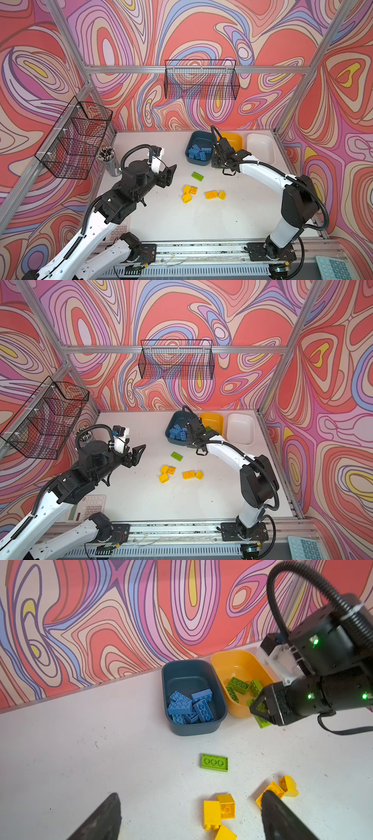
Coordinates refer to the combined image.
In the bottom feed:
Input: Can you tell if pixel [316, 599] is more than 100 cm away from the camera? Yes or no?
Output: No.
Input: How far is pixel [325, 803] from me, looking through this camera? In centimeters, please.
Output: 39.1
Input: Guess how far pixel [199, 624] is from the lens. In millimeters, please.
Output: 669
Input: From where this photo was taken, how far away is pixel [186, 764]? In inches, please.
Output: 17.2
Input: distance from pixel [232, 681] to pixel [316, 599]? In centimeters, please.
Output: 47.3
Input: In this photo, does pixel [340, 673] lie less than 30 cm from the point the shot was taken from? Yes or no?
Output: Yes.
